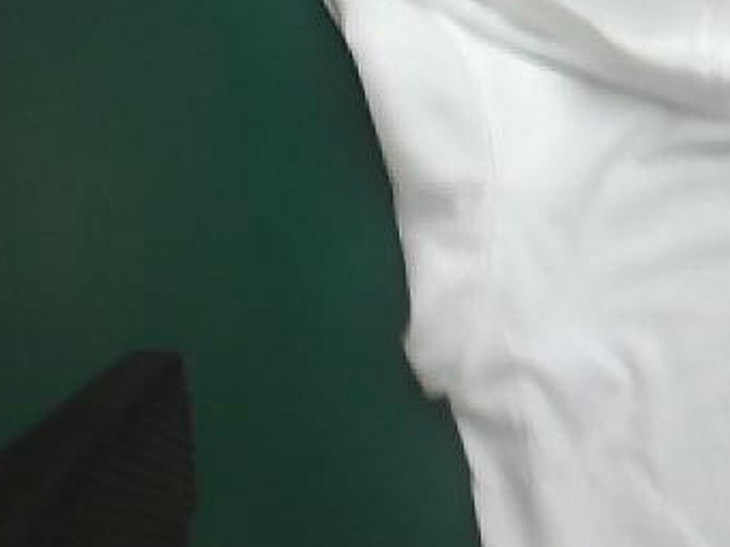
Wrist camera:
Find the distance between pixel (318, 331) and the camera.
about 16 inches

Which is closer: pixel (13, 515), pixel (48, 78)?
pixel (13, 515)

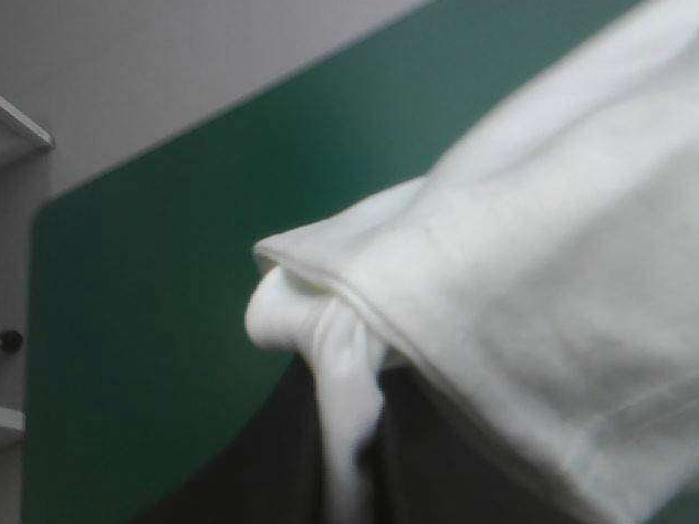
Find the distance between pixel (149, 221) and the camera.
about 24 inches

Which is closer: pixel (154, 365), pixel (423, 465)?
pixel (423, 465)

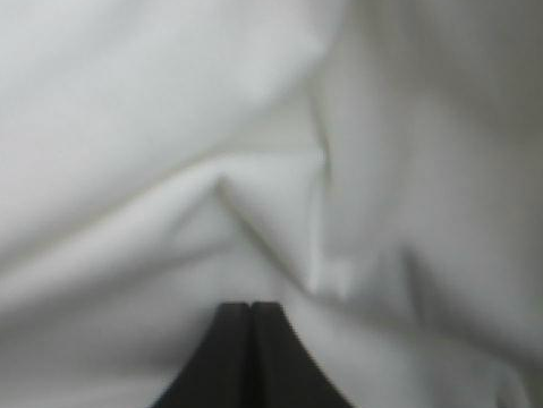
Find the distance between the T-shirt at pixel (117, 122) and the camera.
about 5 inches

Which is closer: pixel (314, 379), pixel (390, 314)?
pixel (314, 379)

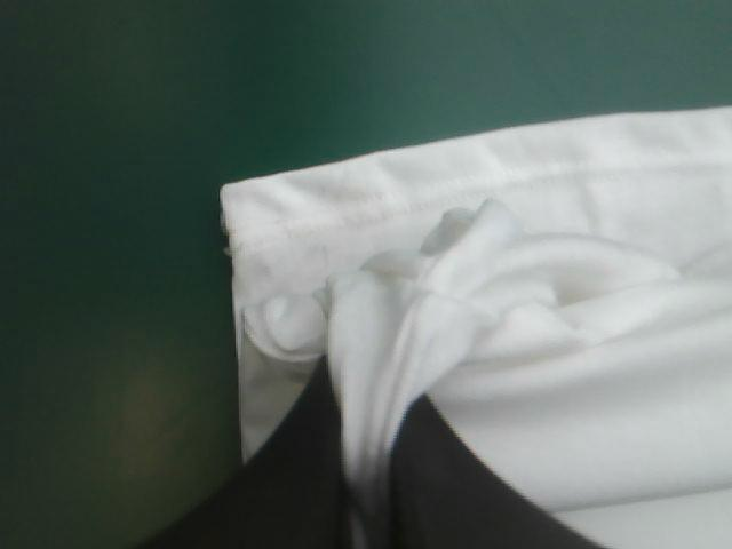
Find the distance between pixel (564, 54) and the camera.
about 8 inches

